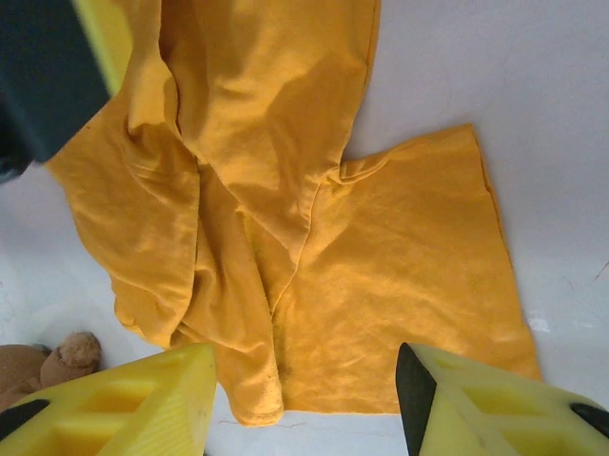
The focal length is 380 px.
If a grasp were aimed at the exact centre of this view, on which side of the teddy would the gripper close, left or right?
Right.

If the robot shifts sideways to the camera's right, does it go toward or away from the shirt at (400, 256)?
Toward.

